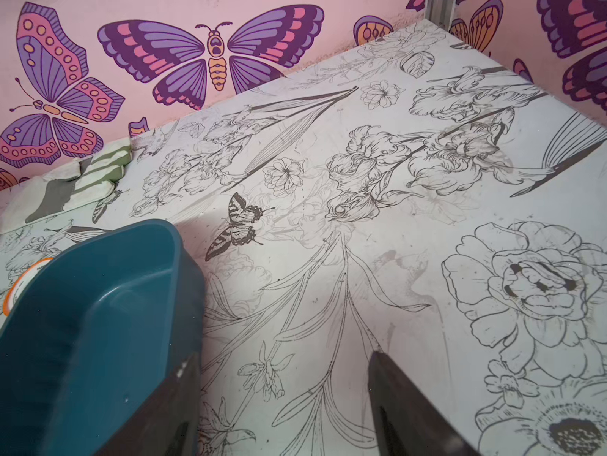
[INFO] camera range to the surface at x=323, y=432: 17.3 cm
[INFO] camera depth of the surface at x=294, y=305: 22.5 cm
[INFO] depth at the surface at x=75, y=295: 24.8 cm
